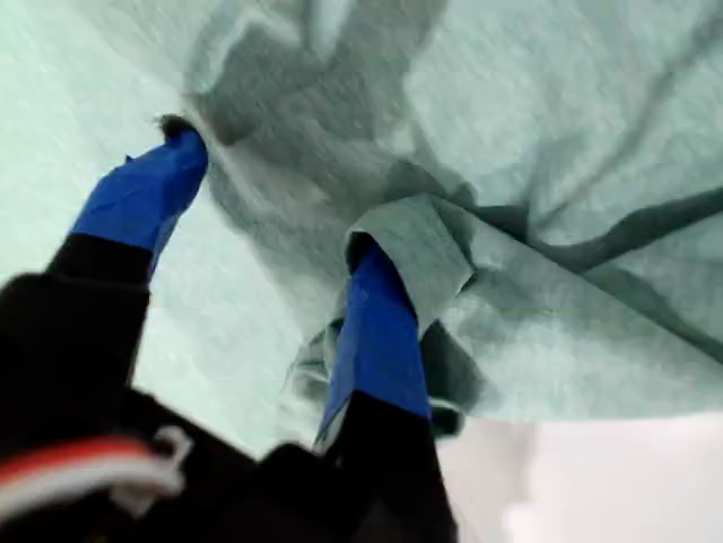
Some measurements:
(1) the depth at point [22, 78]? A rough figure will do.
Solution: Point [22, 78] lies at roughly 0.19 m from the camera.
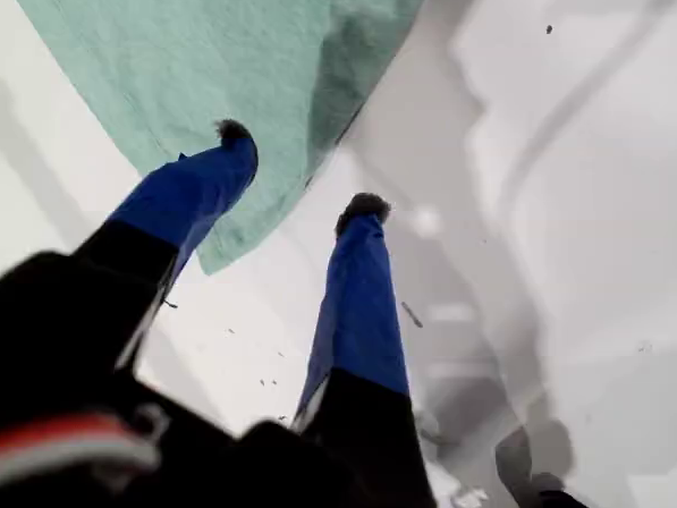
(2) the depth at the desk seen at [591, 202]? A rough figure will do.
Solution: The desk seen at [591, 202] lies at roughly 0.23 m from the camera.
